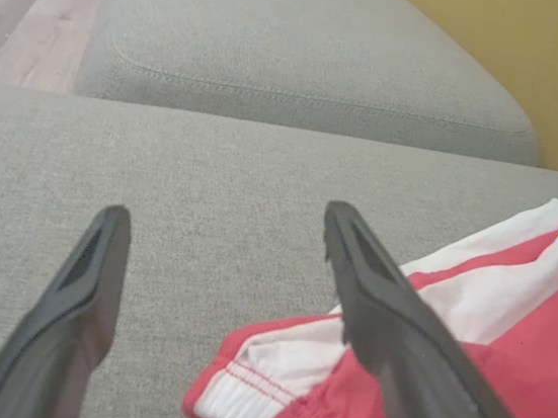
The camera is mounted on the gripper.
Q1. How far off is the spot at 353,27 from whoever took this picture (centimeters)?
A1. The camera is 63.8 cm from the spot at 353,27.

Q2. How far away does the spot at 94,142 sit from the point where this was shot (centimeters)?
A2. It's about 29.4 cm away.

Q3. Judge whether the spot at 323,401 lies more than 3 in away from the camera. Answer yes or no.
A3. yes

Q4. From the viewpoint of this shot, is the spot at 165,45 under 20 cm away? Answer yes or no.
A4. no

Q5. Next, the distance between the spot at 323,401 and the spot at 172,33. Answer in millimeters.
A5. Just about 472 mm.

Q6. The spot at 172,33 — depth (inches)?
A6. Its depth is about 20.5 in.

